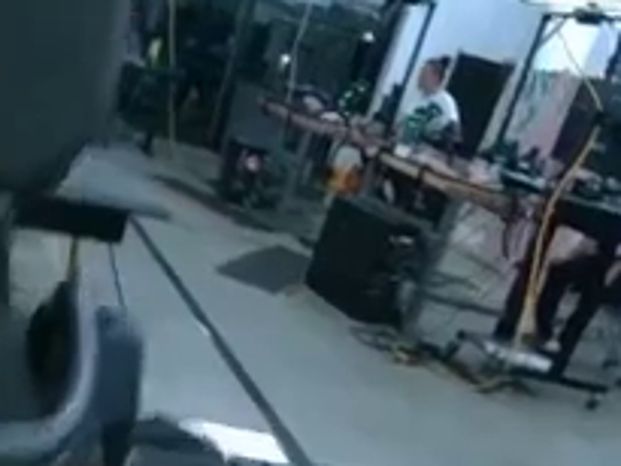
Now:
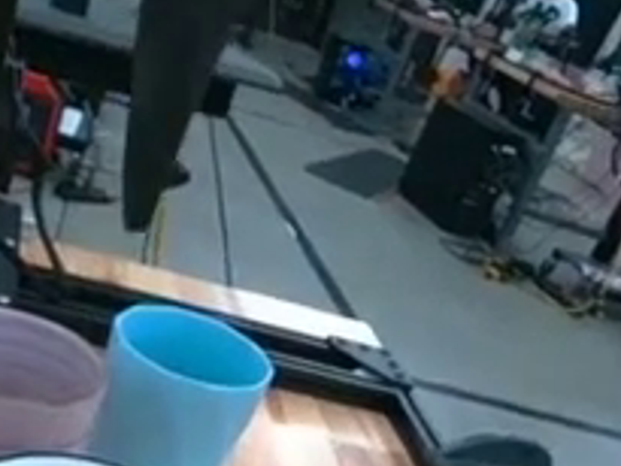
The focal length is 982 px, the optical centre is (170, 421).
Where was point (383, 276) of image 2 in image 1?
[296, 369]
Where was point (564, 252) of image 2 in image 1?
[468, 332]
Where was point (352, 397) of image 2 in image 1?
out of view
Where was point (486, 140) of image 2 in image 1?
[383, 232]
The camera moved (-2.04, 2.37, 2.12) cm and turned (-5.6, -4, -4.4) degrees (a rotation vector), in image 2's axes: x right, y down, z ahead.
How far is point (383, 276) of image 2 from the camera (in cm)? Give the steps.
Match in image 1: (296, 369)
Lens distortion: small
Corrected for the turn = (296, 369) rotated by (5.6, 4, 4.4) degrees = (375, 284)
Disparity in x = 375 - 383 = -8 px, too small to triangulate
Depth ≈ 397.4 cm
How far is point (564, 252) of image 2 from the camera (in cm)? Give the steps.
Match in image 1: (468, 332)
Lens distortion: small
Corrected for the turn = (468, 332) rotated by (5.6, 4, 4.4) degrees = (559, 258)
Disparity in y = 258 - 252 = 6 px, too small to triangulate
Depth ≈ 457.1 cm
